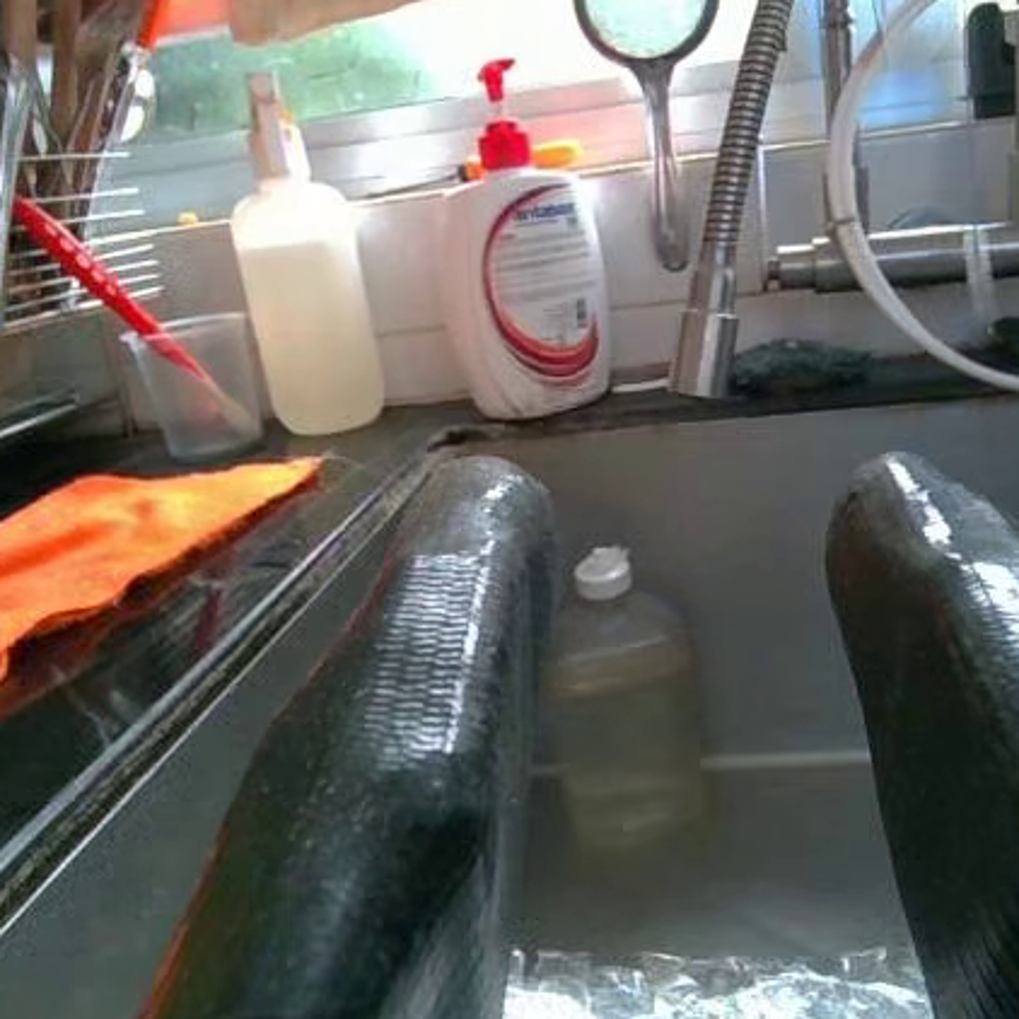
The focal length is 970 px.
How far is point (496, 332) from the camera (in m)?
0.53
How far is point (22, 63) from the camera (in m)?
0.47
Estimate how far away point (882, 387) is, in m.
0.52
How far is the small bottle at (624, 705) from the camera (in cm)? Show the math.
True span ≈ 16.7 cm
Edge pixels: (611, 548), (636, 846)
Apparent span = sqrt((636 - 611)^2 + (846 - 548)^2) = 299 px
Distance = focal length * true span / apparent span = 970 * 16.7 / 299 = 54.2 cm
